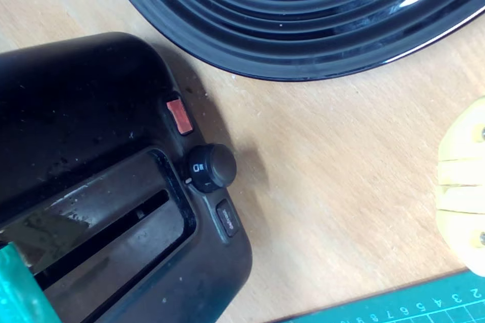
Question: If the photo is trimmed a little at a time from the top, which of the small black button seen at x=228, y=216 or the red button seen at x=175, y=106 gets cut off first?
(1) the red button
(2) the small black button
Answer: 1

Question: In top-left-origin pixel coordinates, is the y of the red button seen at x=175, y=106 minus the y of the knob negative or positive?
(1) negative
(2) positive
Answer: 1

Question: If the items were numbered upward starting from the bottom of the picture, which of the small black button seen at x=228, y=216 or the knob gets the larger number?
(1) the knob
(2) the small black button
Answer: 1

